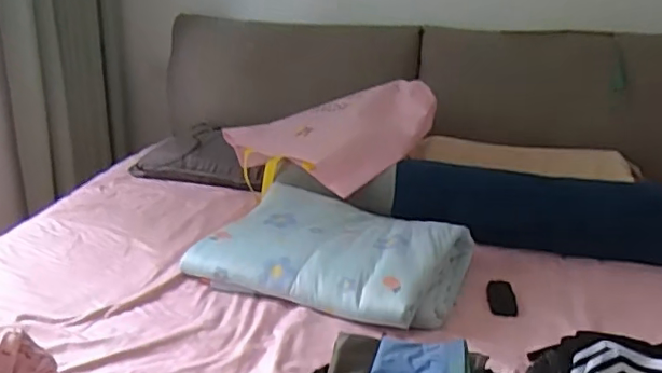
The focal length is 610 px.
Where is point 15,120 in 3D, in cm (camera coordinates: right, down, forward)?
(-101.7, -21.4, 197.9)

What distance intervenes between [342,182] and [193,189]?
1.709ft

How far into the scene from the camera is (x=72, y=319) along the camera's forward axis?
1.130 metres

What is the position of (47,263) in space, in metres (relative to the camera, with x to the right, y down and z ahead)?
(-0.620, 0.169, 1.345)

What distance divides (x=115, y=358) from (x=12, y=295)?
1.096 feet

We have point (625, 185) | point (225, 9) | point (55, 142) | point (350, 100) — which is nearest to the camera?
point (625, 185)

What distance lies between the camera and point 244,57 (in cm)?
219.9

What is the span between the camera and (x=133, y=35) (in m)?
2.302

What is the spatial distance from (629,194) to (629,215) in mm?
48

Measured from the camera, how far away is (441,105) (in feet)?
6.953

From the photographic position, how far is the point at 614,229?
56.56 inches

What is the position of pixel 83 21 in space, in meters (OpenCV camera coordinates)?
(-0.851, -0.569, 2.109)

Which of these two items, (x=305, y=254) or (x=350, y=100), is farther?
(x=350, y=100)

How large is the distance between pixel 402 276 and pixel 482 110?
1151 mm

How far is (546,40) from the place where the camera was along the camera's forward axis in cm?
201.3

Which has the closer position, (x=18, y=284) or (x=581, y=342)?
(x=581, y=342)

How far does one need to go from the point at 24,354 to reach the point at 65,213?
803 millimetres

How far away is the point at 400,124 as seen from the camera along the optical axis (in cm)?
159.0

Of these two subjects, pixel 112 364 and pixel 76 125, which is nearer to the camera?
pixel 112 364

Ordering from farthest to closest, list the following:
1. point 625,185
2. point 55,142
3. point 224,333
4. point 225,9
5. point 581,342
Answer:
point 225,9 > point 55,142 > point 625,185 > point 224,333 > point 581,342

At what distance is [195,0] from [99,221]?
1.147 m

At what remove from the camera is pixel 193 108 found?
226.0 cm

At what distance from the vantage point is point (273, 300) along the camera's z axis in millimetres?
1214
